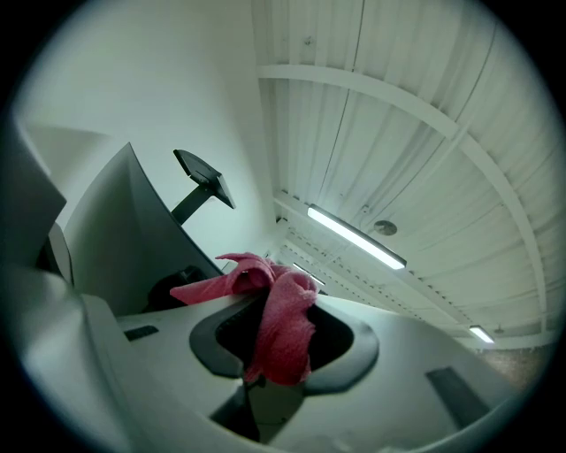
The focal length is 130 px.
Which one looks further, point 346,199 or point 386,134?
point 346,199

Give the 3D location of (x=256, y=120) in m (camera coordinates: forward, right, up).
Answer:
(1.050, -0.259, 0.976)

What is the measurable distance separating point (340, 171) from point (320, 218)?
0.523 meters

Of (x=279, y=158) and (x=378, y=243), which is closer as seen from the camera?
(x=378, y=243)

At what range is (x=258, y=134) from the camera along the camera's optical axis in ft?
3.874

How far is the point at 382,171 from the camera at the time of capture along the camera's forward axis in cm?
94.0

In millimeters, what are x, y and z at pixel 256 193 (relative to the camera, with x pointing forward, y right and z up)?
(1775, -378, 437)

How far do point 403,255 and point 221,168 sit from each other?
237.4cm

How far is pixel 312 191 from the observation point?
1738 millimetres

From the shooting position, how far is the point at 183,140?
67.9cm

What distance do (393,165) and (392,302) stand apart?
3630 mm

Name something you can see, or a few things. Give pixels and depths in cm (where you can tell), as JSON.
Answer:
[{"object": "cloth", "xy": [284, 323], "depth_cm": 7.8}, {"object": "TV", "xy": [116, 238]}]

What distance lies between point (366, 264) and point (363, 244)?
1.471m

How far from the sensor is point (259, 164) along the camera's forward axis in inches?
58.26

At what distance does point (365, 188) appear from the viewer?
3.868 feet

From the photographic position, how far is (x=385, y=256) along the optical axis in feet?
3.565

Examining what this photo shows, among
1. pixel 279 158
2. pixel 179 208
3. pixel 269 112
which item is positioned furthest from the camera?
pixel 279 158

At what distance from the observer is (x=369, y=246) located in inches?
45.43
